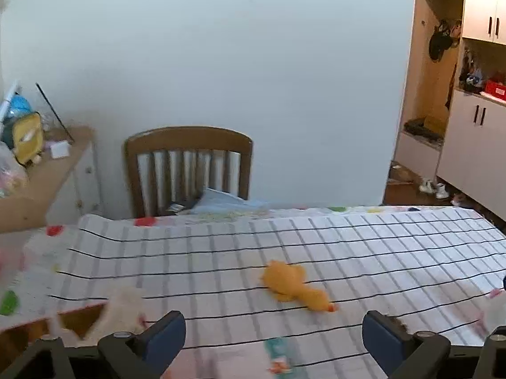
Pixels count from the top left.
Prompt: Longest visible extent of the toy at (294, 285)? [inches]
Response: 3.7 in.

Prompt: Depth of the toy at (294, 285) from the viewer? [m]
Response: 0.454 m.

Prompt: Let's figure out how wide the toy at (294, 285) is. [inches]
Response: 1.8 in.

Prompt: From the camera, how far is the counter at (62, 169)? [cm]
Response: 76.0 cm.

